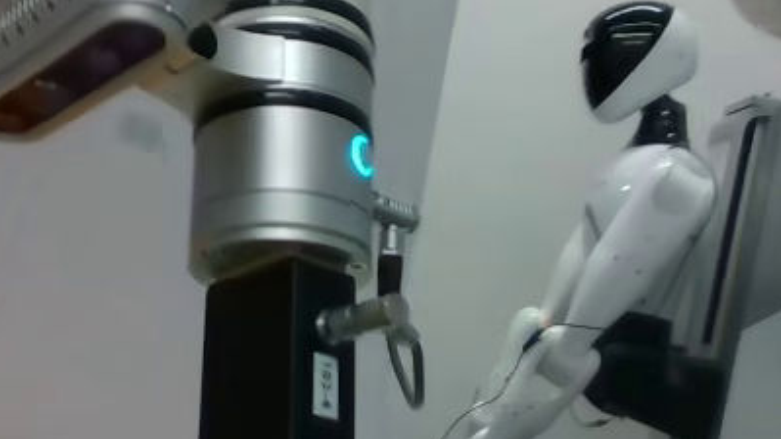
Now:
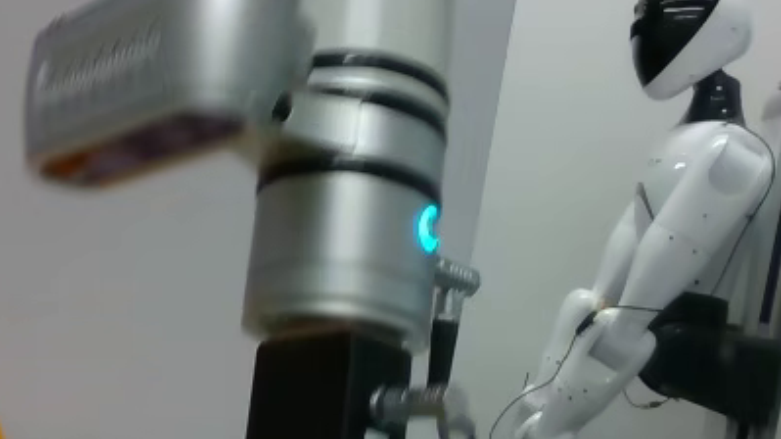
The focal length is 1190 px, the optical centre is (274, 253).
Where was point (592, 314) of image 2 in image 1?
[539, 331]
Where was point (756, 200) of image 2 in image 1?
[699, 223]
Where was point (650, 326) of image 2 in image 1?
[595, 344]
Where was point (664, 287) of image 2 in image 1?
[608, 305]
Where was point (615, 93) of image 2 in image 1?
[567, 115]
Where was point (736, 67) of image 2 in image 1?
[683, 92]
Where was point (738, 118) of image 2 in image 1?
[684, 142]
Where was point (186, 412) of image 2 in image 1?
[125, 416]
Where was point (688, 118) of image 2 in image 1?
[635, 141]
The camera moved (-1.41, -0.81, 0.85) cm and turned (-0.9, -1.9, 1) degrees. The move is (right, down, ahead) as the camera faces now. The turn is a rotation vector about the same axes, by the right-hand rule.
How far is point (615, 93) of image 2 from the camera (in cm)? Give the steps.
Same point in image 1: (567, 115)
Lens distortion: small
Without the rotation = (567, 115) rotated by (0.9, 1.9, -1) degrees = (607, 89)
Disparity in x = 607 - 615 = -8 px, too small to triangulate
Depth by eye ≈ 262.5 cm
